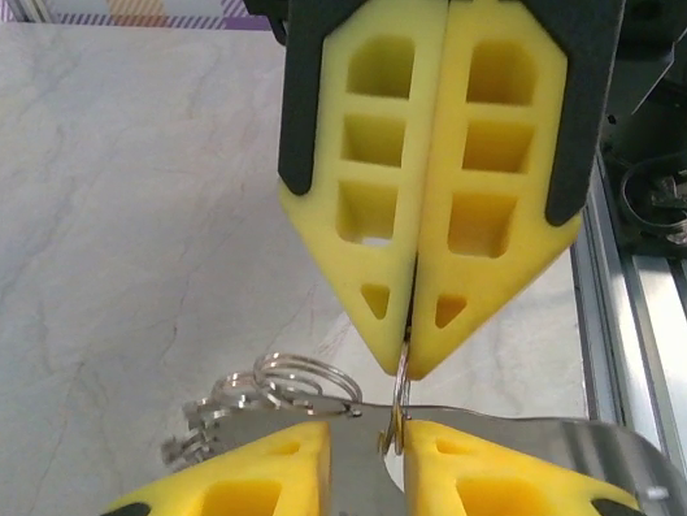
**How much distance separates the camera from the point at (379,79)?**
3.5 inches.

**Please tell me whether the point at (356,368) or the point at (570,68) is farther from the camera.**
The point at (356,368).

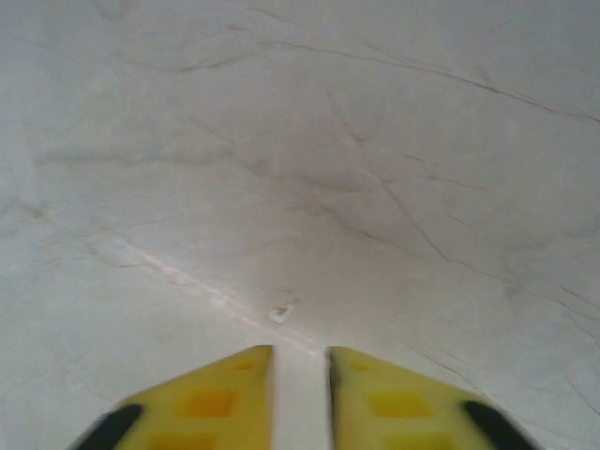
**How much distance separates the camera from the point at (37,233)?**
4.9 inches.

